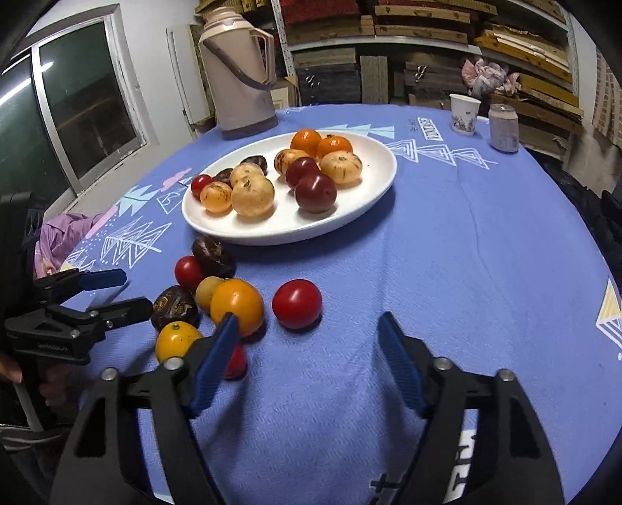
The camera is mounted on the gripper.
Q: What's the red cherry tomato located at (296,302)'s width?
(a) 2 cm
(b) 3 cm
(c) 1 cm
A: (b)
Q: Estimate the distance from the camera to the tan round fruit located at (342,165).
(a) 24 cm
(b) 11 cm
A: (a)
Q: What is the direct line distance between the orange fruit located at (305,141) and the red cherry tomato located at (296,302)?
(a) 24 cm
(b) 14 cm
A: (a)
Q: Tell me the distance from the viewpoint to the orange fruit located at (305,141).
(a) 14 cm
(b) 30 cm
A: (b)
